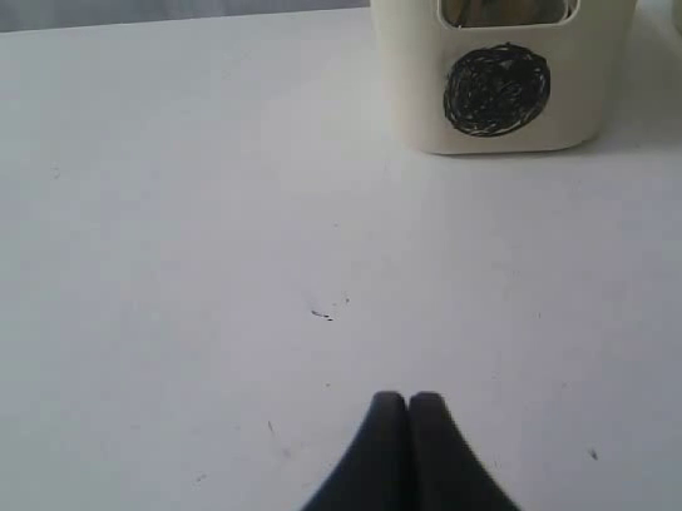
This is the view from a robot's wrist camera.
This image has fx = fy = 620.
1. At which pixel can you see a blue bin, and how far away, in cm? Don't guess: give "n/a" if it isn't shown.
n/a
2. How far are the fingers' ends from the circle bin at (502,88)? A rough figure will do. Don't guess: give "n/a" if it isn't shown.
29 centimetres
